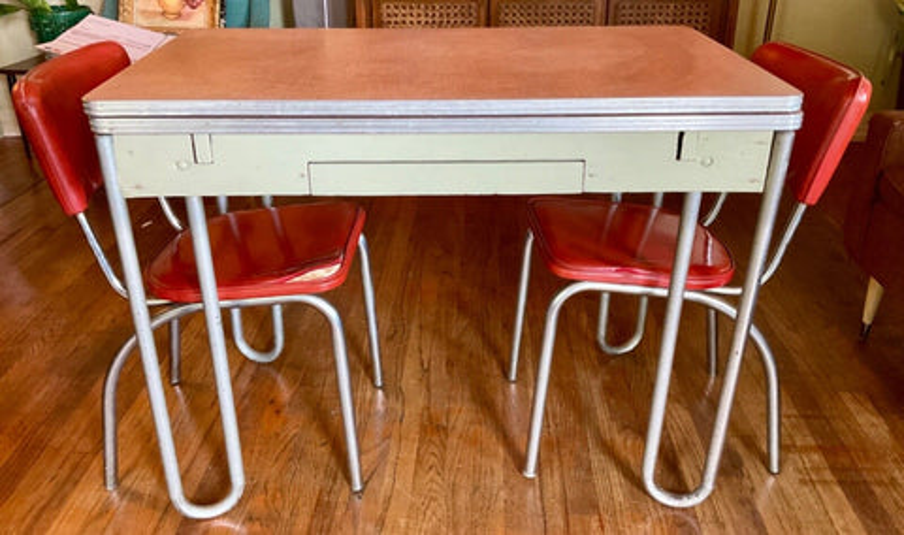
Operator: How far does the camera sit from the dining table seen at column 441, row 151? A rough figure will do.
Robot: 193 cm
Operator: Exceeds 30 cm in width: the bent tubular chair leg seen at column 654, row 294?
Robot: yep
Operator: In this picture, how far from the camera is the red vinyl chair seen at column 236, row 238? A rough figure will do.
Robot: 231 cm
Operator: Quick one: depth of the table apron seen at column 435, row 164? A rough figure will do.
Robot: 194 cm
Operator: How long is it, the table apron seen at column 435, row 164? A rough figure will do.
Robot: 99 cm
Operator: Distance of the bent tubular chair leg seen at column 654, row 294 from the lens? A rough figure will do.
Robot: 219 cm
